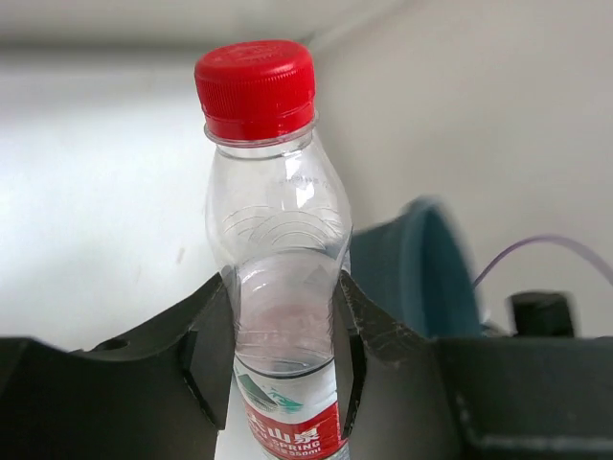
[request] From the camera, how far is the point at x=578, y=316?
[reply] Depth: 668 millimetres.
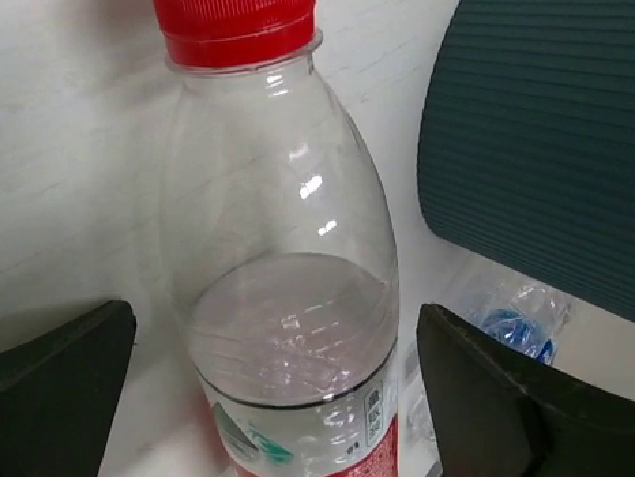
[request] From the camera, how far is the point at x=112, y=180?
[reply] Depth: 134 millimetres.
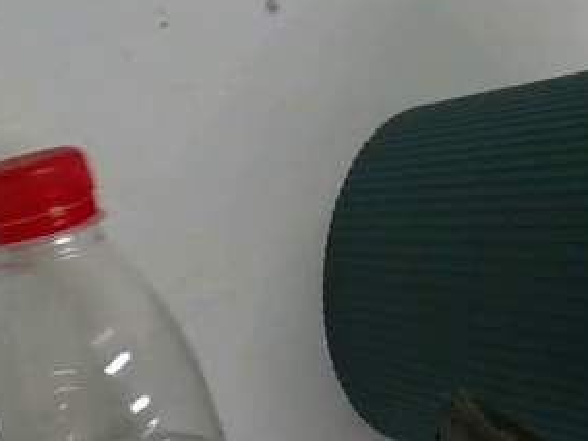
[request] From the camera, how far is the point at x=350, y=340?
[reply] Depth: 341 millimetres.
